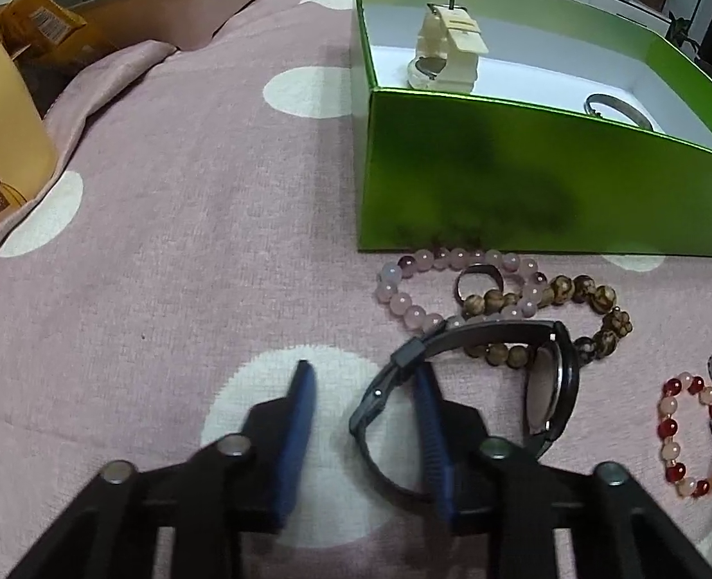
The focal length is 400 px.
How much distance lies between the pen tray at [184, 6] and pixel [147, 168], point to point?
0.165 m
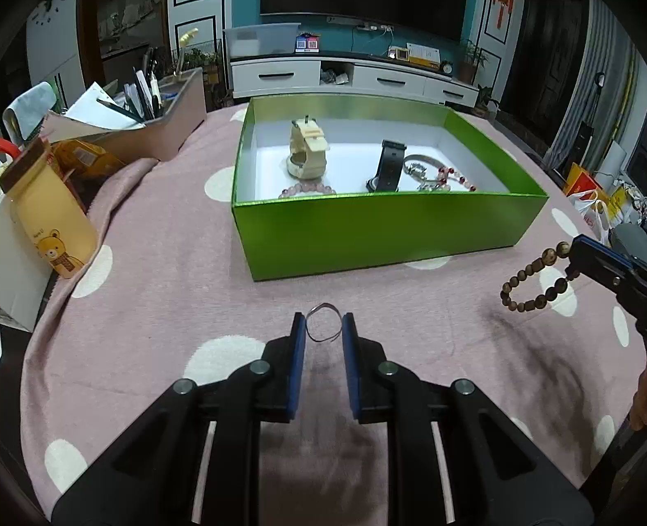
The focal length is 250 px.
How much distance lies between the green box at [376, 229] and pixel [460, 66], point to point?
2.528 m
